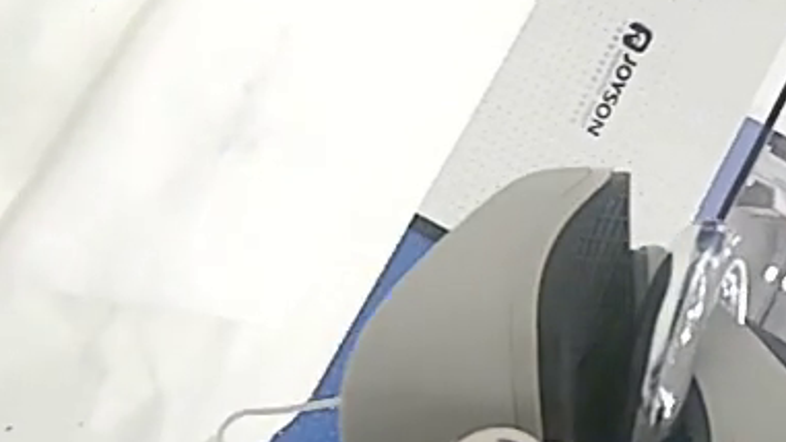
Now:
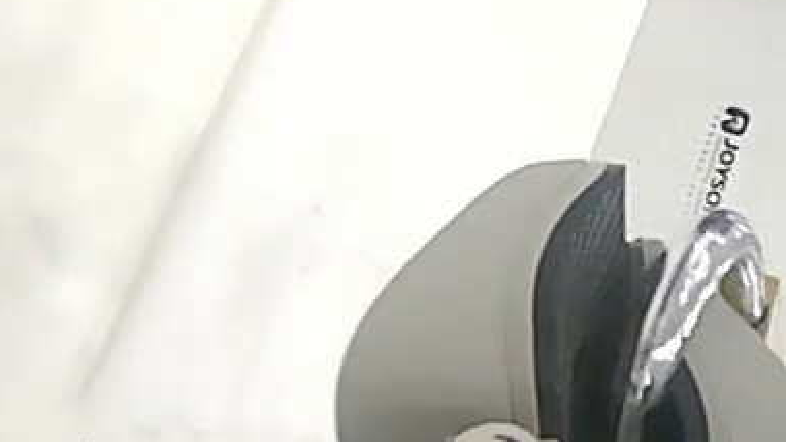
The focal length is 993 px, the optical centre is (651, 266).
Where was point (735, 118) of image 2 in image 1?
[637, 34]
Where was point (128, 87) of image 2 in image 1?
out of view
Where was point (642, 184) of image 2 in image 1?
[533, 84]
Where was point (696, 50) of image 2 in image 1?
out of view
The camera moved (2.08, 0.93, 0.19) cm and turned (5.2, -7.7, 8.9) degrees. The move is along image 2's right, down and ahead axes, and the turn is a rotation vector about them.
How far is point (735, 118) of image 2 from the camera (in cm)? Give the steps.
Match in image 1: (637, 34)
Lens distortion: small
Corrected for the turn = (637, 34) rotated by (-5.2, 7.7, -8.9) degrees = (741, 121)
Shift in x = 741 - 735 = 6 px, too small to triangulate
Depth by eye ≈ 328.6 cm
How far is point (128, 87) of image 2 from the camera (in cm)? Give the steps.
Match in image 1: out of view, so can't triangulate
Depth by eye ≈ 22.9 cm
